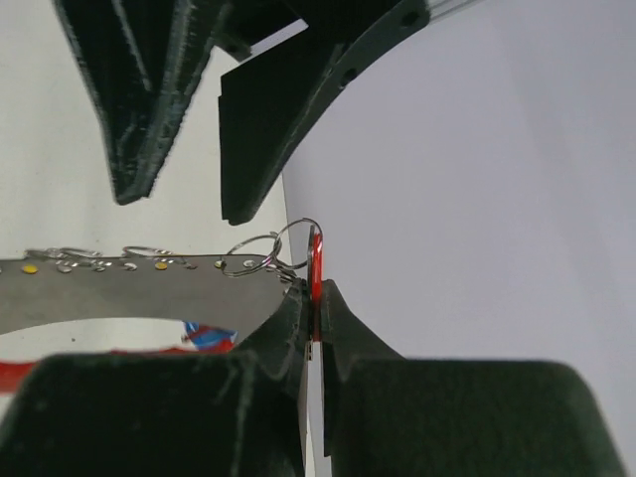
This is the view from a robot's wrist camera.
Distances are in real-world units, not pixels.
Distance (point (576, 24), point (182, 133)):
0.734 m.
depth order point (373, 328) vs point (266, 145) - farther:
Point (373, 328).
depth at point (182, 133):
0.613 m.
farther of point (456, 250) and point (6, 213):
Point (456, 250).
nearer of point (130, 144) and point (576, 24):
Point (130, 144).
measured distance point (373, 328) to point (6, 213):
0.595 m.
